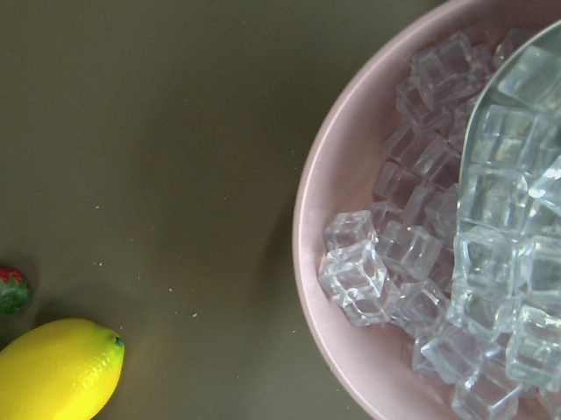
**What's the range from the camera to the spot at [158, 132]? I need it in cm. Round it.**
26

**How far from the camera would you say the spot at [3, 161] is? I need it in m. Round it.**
0.28

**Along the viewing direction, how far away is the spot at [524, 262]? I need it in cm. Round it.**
17

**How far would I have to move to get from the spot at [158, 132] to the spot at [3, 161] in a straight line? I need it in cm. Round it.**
11

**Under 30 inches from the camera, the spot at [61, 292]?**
yep

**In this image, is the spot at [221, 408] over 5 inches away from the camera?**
yep

